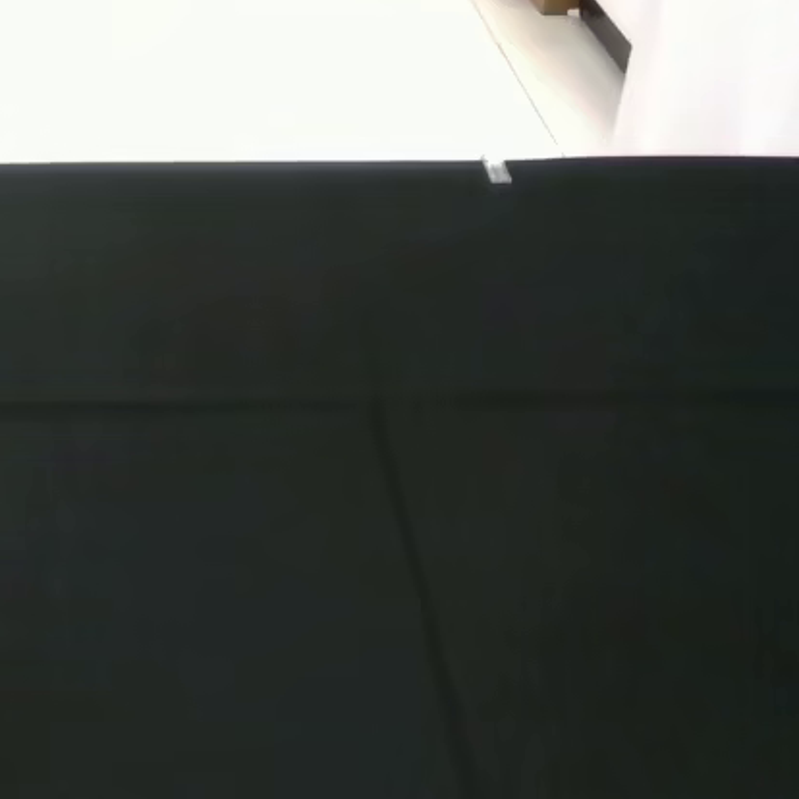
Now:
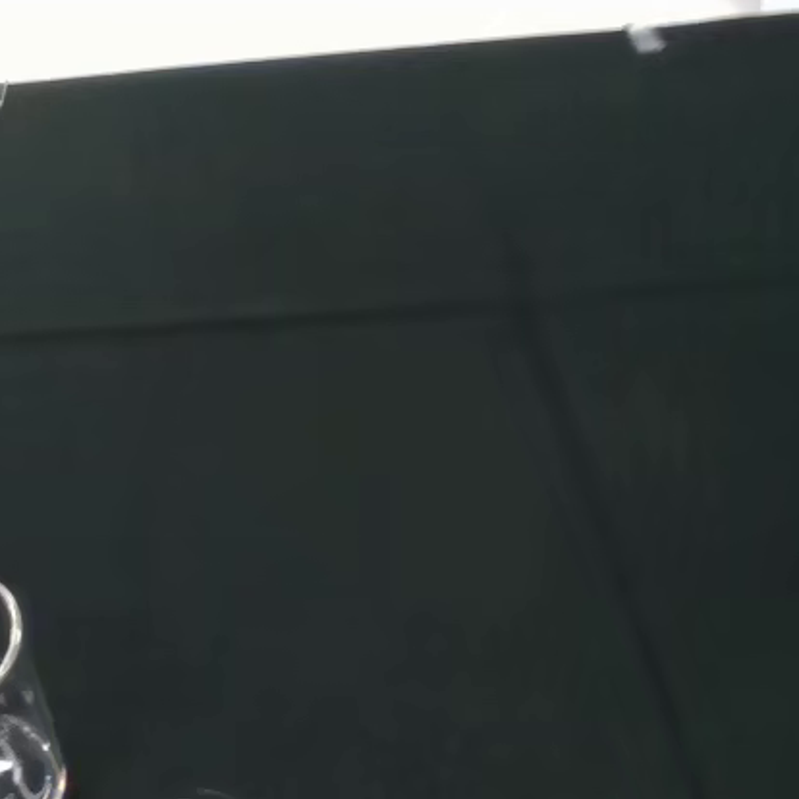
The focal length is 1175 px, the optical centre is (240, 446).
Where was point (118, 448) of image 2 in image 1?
[19, 509]
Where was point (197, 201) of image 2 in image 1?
[101, 290]
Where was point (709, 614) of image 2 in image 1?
[501, 673]
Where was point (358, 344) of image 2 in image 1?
[233, 429]
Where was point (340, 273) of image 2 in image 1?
[222, 364]
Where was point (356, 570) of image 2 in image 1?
[218, 625]
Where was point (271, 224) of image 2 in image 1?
[164, 316]
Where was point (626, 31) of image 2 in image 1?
[482, 162]
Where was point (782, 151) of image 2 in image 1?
[599, 283]
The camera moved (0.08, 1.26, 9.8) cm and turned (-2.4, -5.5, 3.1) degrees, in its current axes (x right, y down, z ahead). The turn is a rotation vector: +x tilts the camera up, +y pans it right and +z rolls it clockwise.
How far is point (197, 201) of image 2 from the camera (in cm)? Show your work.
In image 1: (101, 290)
Lens distortion: small
With the camera's turn undone = (101, 290) rotated by (2.4, 5.5, -3.1) degrees = (204, 246)
Parallax in y = 246 − 201 = 45 px
Pixels from centre = 246 − 446 = -200 px
Depth = (focal length × move down − pixels from centre × move ahead) ÷ parallax = (1175 × 1.26 − (-200) × 9.8) ÷ 45 = (1480.5 − (-1960)) ÷ 45 = 3440.5 ÷ 45 = 76.5 cm
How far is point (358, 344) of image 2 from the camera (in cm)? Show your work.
In image 1: (233, 429)
Lens distortion: small
With the camera's turn undone = (233, 429) rotated by (2.4, 5.5, -3.1) degrees = (344, 377)
Parallax in y = 377 − 344 = 33 px
Pixels from centre = 377 − 446 = -69 px
Depth = (focal length × move down − pixels from centre × move ahead) ÷ parallax = (1175 × 1.26 − (-69) × 9.8) ÷ 33 = (1480.5 − (-676.2)) ÷ 33 = 2156.7 ÷ 33 = 65.4 cm
